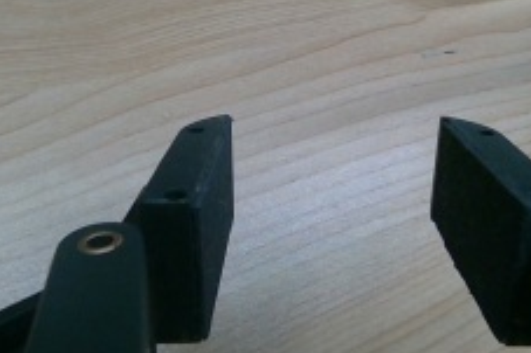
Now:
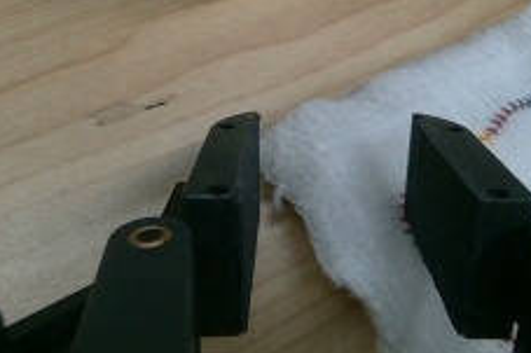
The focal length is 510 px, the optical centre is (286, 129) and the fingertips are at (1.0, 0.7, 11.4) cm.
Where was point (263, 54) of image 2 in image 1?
[499, 36]
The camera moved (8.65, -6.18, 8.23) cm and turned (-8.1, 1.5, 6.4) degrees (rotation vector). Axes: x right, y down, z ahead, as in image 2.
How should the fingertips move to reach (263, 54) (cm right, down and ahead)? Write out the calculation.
In image 1: (499, 36)
Lens distortion: small
Corrected for the turn = (499, 36) rotated by (8.1, -1.5, -6.4) degrees = (476, -63)
Parallax in x = 476 - 263 = 213 px
Pixels from centre = 476 - 286 = 190 px
Depth = (focal length · move right - pixels from centre · move ahead) / parallax = (510 · 8.65 - 190 · 8.23) / 213 = (4411.5 - 1563.7) / 213 = 2847.8 / 213 = 13.4 cm
Right of the camera = (x - centre x) · depth / focal length = (263 - 286) · 13.4 / 510 = -0.6 cm
Down from the camera = (y - centre y) · depth / focal length = (54 - 129) · 13.4 / 510 = -2.0 cm
From the fingertips = (right, down, depth) - fingertips = (-0.6, -2.0, 13.4) - (1.0, 0.7, 11.4) = (-1.6, -2.7, 2.0) cm
Would closing now pinch that exact spot? no
